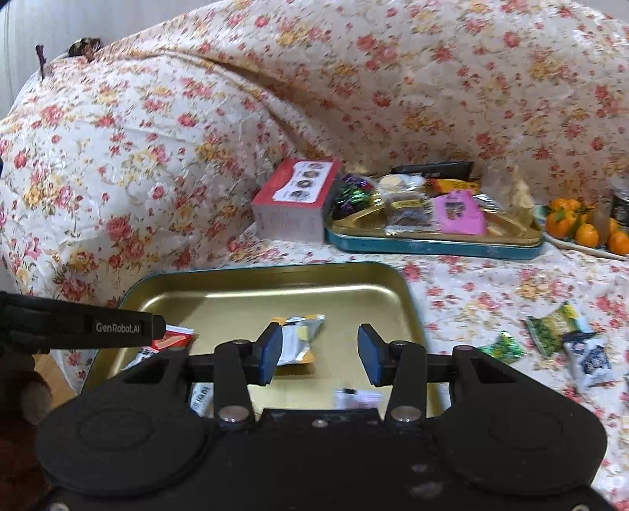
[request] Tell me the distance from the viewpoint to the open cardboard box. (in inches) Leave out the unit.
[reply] open cardboard box not found
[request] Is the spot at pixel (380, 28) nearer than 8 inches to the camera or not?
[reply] no
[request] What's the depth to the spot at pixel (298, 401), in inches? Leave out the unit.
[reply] 8.6
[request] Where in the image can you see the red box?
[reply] (295, 201)
